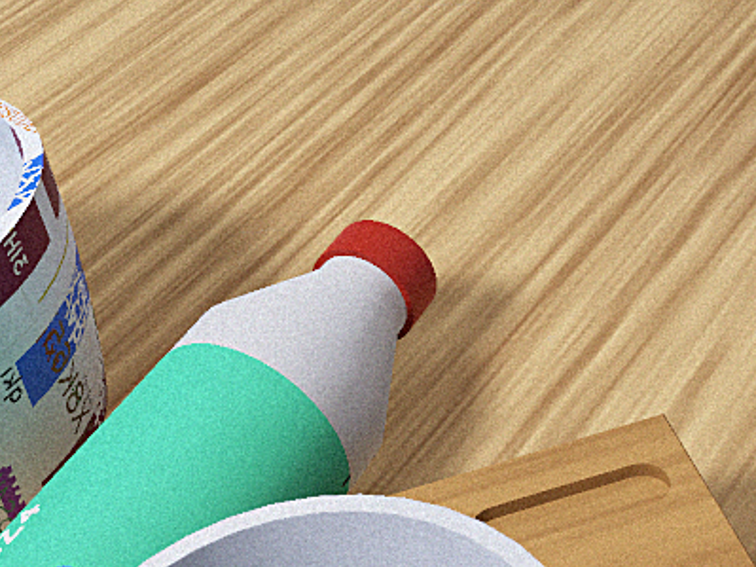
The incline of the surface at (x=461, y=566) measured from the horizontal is 85°.
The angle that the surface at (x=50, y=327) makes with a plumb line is 3°.
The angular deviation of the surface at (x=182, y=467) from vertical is 64°.
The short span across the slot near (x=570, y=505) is 0.5 inches.
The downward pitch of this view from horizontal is 36°.
